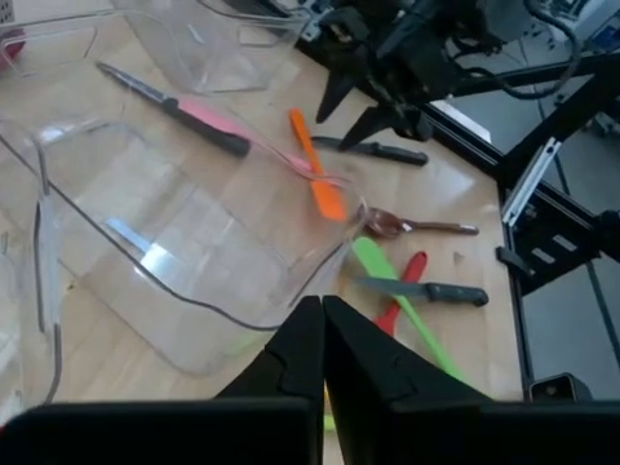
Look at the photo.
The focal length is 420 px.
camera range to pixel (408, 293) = 41.4cm
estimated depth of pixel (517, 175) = 70.9cm
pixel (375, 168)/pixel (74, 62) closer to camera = pixel (74, 62)
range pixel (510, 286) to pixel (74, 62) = 57.0cm
